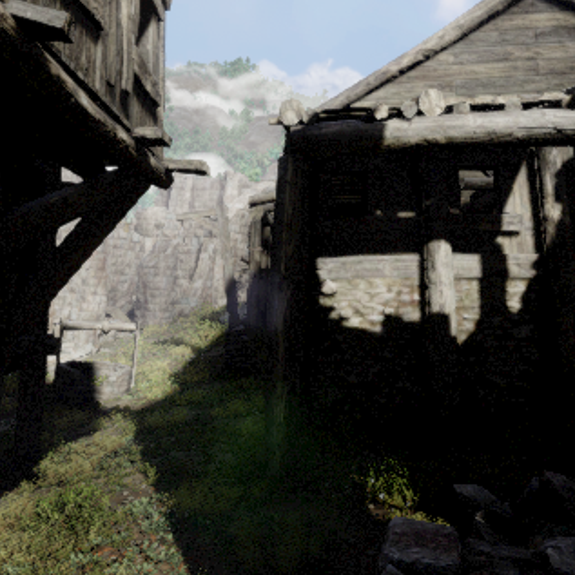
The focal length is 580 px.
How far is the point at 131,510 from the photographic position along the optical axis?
27.3 ft

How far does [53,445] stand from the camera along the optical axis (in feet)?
39.5

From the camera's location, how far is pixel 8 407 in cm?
1618

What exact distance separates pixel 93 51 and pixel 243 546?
5.31 m

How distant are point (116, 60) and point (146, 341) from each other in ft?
54.7

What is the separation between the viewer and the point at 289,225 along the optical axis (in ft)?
29.5

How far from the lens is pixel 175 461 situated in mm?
10338

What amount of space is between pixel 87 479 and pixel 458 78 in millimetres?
9692

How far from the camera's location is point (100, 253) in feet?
75.9

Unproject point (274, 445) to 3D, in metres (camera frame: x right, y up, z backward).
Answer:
(-0.22, -2.18, -8.77)

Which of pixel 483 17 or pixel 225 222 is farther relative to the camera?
pixel 225 222

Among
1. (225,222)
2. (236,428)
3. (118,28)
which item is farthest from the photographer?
(225,222)

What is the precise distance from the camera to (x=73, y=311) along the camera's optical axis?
2251 cm

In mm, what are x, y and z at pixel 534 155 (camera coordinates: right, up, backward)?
(4491, 2504, -10808)

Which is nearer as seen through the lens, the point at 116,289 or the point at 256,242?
the point at 256,242

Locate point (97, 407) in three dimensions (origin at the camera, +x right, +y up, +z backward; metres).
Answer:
(-4.85, -2.91, -14.87)

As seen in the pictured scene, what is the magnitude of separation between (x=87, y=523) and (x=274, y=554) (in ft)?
9.06

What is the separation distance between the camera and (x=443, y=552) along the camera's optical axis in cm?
484

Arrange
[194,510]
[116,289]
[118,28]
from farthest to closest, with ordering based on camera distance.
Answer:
1. [116,289]
2. [194,510]
3. [118,28]

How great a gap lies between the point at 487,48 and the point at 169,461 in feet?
31.3

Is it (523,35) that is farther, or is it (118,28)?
(523,35)

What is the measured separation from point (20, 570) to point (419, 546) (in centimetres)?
443

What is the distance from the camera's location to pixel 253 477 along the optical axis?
9.15 meters
